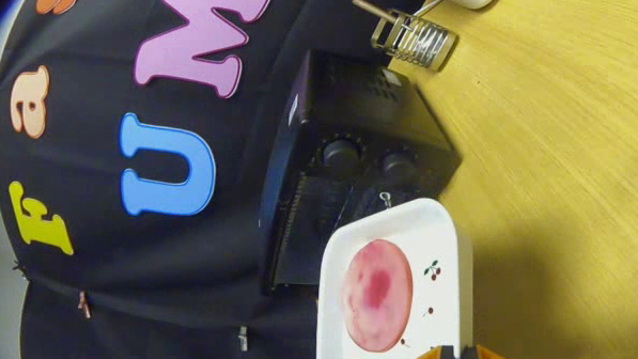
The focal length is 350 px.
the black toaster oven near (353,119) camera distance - 14 inches
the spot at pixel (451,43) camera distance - 18 inches
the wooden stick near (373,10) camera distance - 20 inches
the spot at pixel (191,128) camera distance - 35 inches
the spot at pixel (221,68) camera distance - 32 inches
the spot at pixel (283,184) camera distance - 15 inches
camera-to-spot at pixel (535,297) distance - 9 inches
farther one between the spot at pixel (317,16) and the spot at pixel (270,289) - the spot at pixel (317,16)
